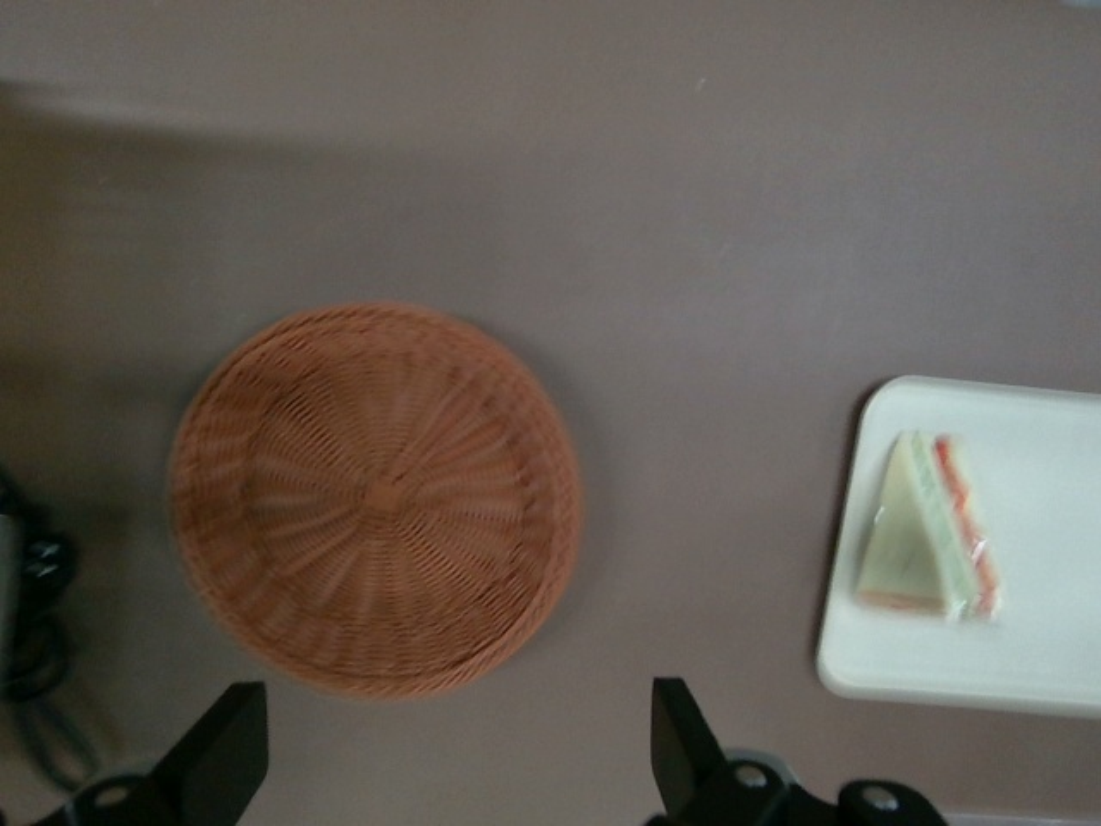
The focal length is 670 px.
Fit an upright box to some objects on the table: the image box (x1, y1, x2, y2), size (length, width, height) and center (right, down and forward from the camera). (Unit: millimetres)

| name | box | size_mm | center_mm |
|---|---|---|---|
| brown wicker basket | [170, 305, 581, 697] | [283, 281, 56] | [-125, 66, 502] |

